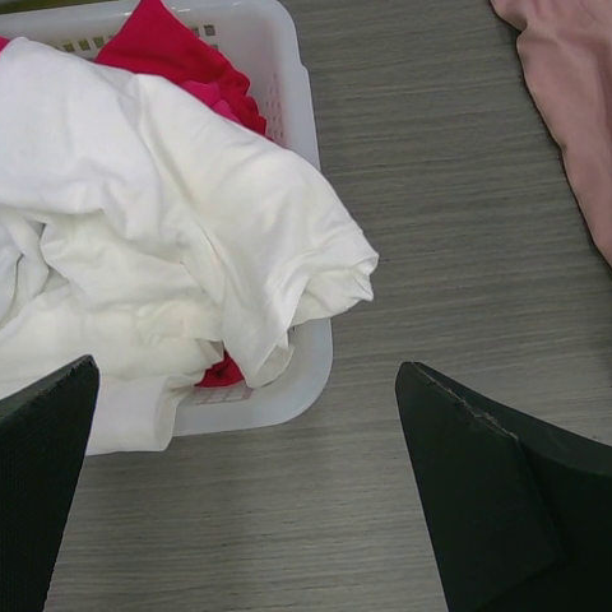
From which side should air be blown at the pink cloth at x=594, y=56 to move it toward the photo's middle, right or left?

right

Would the horizontal pixel coordinate of the centre be smaller than that of the white garment at x=78, y=211?

no

Trimming one side off the image so that the part of the pink cloth at x=594, y=56 is cut out, which side goes, the left or right?

right

